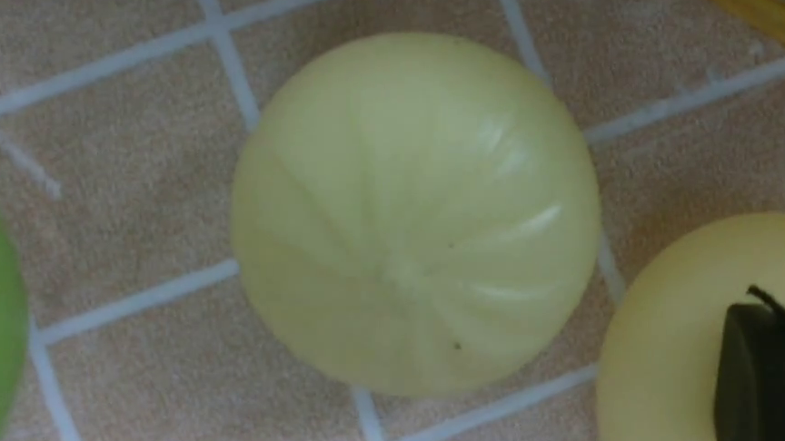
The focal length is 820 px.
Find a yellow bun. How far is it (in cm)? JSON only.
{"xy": [415, 195], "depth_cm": 10.5}
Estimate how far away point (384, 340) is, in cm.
11.1
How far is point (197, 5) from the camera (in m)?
0.14
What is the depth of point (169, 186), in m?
0.14
